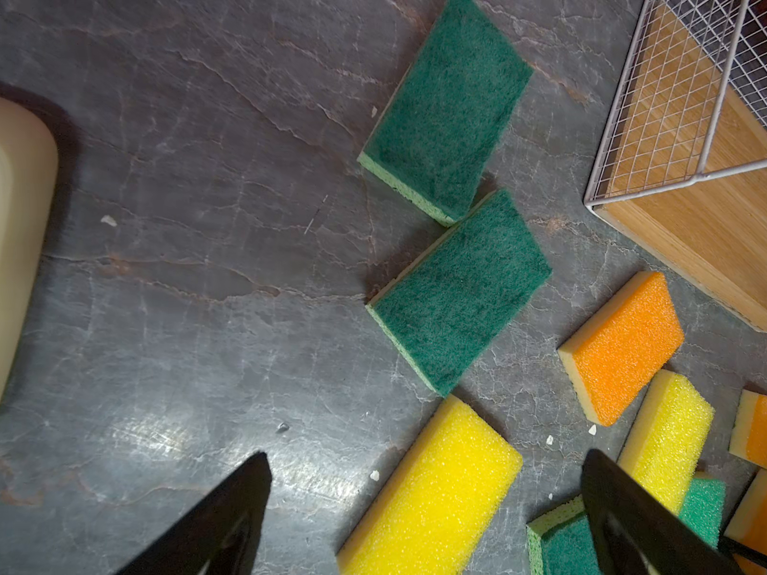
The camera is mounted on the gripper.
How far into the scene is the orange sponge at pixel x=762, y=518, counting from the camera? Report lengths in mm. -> 370 mm
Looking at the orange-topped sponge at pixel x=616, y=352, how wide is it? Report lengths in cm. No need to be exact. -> 7 cm
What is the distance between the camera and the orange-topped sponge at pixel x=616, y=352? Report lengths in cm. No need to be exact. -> 26 cm
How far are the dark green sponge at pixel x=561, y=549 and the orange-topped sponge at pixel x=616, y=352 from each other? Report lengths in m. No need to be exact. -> 0.15 m
